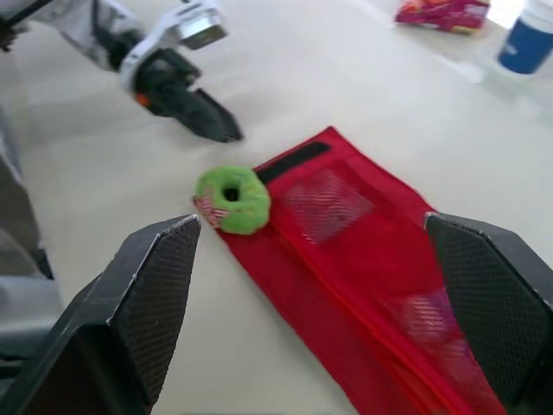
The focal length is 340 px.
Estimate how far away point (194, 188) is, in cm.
32.8
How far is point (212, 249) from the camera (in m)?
0.292
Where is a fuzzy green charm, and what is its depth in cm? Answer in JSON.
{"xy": [233, 199], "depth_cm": 32.2}
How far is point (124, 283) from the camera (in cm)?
6.3
